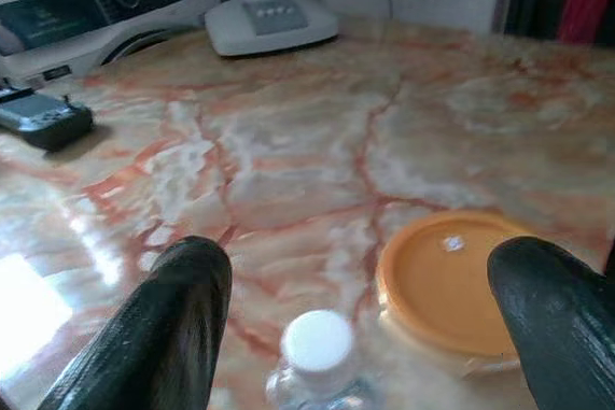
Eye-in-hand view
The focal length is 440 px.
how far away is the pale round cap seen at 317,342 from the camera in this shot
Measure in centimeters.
It's roughly 17.0 cm from the lens.
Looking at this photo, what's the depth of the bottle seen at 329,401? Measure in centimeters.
The camera is 17.9 cm from the bottle seen at 329,401.
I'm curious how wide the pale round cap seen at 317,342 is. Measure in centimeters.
About 2.8 cm.
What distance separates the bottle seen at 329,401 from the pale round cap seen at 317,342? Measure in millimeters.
Straight line: 28 mm.
